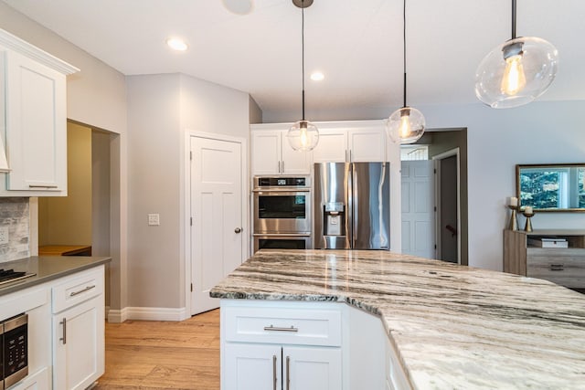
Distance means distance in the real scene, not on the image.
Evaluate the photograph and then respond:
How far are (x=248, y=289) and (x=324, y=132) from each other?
270 cm

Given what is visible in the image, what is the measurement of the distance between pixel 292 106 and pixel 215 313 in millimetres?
2940

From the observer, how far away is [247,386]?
125cm

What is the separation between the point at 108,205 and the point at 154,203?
456 mm

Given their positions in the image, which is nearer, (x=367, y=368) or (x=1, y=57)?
(x=367, y=368)

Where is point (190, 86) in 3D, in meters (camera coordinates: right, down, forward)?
(-1.12, -1.19, 3.00)

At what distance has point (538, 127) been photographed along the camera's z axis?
149 inches

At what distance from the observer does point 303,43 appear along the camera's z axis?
230 centimetres

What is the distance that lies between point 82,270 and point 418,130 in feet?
7.67

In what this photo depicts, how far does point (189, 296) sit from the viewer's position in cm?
298

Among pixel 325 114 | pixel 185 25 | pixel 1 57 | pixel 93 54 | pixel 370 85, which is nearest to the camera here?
pixel 1 57

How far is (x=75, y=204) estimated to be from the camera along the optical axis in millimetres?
3721

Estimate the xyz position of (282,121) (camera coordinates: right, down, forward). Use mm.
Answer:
(-150, -1158, 4293)

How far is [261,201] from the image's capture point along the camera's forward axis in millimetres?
3527

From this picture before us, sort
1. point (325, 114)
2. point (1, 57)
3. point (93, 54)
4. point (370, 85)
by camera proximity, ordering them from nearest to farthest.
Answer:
point (1, 57) → point (93, 54) → point (370, 85) → point (325, 114)

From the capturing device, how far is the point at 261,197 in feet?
11.6

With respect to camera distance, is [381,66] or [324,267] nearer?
[324,267]

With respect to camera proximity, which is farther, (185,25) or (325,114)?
(325,114)

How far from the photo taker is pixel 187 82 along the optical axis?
2.98 metres

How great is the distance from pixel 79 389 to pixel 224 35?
105 inches

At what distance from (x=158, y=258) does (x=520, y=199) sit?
15.3ft

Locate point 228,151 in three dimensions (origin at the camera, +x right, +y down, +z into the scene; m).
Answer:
(-0.78, -0.53, 3.31)

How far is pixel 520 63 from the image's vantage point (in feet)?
3.68
